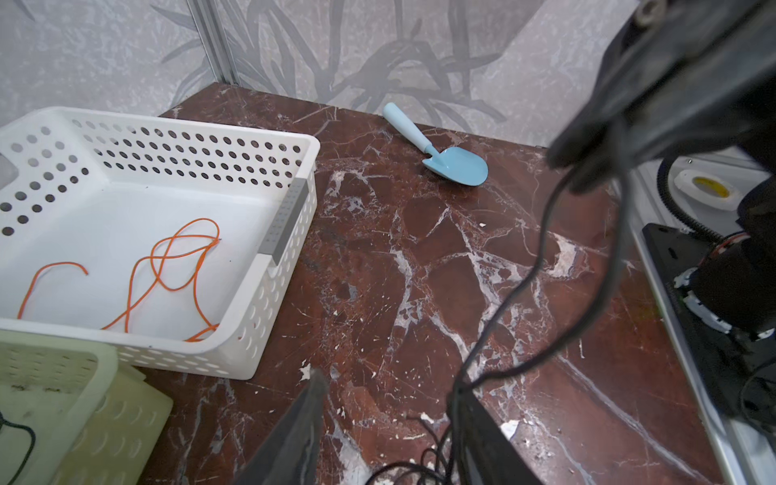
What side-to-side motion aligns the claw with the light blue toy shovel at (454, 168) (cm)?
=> Right: 9.5 centimeters.
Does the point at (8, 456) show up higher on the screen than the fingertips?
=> No.
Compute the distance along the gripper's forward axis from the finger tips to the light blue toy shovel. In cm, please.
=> About 32.4 centimeters.
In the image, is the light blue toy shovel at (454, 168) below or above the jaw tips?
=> Above.
